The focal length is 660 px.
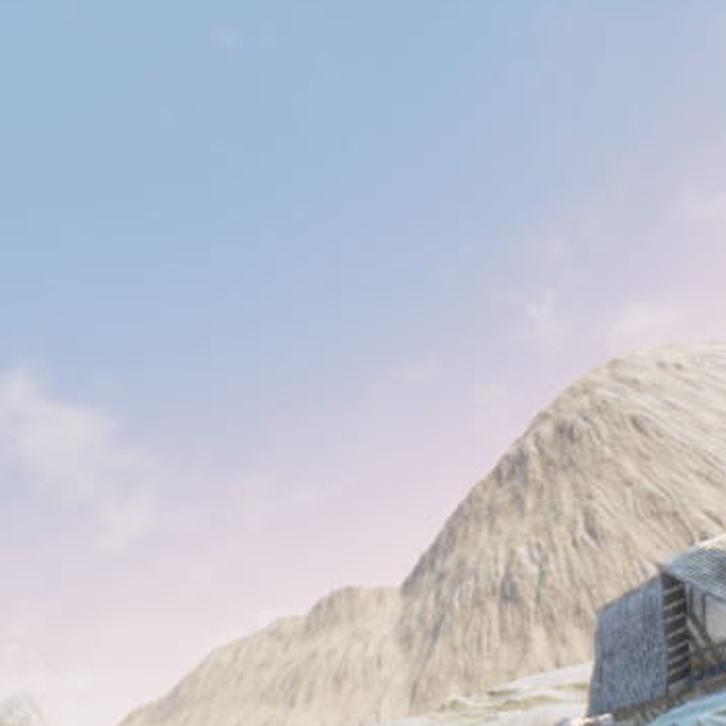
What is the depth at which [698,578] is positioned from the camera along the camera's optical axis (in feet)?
55.8

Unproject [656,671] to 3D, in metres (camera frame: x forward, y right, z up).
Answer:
(19.95, 9.00, -9.53)

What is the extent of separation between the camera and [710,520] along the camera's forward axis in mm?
73098

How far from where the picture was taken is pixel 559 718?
3114cm

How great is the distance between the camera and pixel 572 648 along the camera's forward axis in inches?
2781

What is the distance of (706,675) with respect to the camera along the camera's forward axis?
1766cm

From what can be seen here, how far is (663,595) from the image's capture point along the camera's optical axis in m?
17.8

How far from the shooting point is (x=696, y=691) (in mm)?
18596

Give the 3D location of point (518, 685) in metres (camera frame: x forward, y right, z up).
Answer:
(38.89, 9.32, -19.47)

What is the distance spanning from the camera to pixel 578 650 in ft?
229

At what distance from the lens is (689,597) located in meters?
18.0
